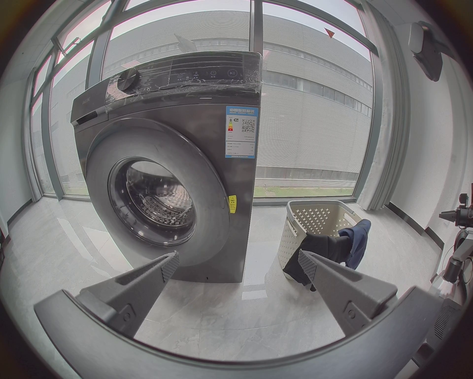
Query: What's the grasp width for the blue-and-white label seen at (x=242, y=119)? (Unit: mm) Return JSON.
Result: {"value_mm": 65}
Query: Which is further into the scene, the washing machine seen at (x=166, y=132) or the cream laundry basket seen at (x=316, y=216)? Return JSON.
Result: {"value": "cream laundry basket"}
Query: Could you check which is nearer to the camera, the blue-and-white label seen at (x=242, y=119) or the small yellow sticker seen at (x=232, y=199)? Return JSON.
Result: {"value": "blue-and-white label"}
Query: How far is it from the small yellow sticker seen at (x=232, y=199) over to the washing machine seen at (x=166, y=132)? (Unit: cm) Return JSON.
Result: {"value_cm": 21.4}
